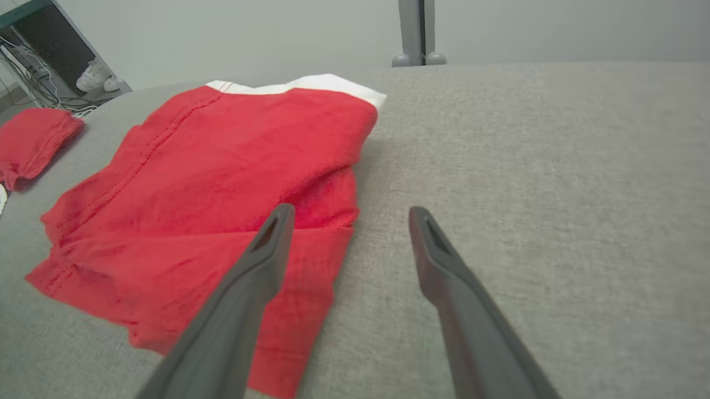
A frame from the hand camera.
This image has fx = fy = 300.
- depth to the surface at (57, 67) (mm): 1495
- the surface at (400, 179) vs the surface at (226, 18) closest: surface at (400, 179)
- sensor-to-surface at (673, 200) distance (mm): 141
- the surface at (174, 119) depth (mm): 183
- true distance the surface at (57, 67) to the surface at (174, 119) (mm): 2106
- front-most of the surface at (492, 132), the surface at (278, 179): surface at (278, 179)
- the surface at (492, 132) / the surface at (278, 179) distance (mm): 149
